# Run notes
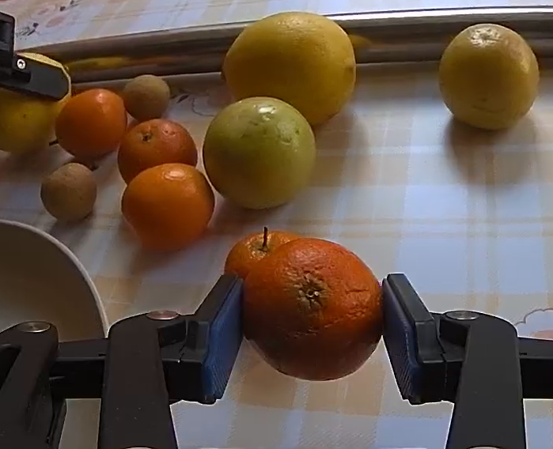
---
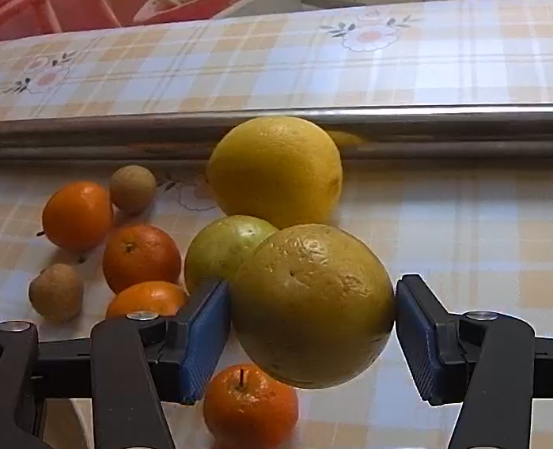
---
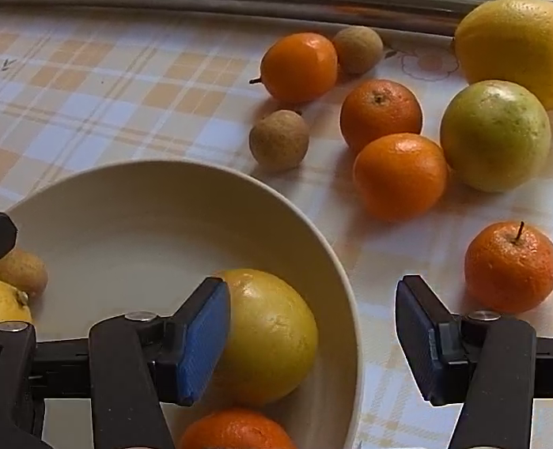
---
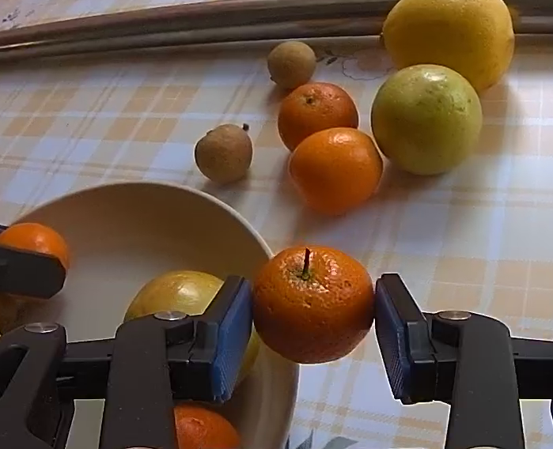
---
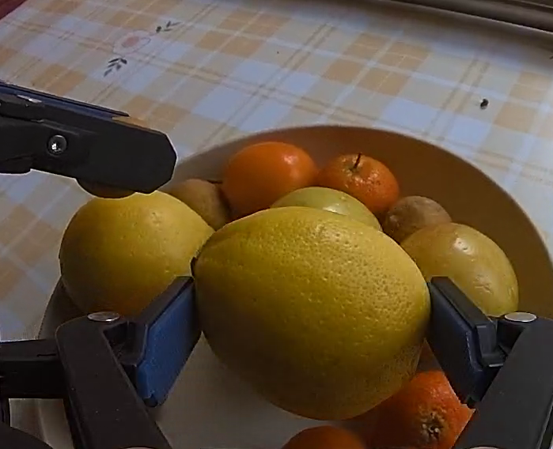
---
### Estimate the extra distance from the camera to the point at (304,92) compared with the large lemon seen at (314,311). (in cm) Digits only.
21.6

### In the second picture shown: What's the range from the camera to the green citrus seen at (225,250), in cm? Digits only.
23.9

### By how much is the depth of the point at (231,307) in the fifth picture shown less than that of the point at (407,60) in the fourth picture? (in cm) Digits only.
14.8

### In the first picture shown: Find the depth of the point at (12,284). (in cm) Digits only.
25.1

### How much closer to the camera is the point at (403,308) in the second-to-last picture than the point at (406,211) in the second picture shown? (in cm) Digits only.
16.7

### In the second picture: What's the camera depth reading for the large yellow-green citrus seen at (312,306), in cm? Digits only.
12.6

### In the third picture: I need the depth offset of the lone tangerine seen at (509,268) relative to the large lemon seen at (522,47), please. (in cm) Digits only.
-3.8

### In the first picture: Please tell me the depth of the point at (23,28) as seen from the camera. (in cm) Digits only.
47.3

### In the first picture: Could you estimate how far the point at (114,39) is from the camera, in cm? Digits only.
34.5

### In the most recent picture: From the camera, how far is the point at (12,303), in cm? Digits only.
27.6

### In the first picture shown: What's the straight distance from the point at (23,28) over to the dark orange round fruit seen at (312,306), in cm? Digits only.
45.9

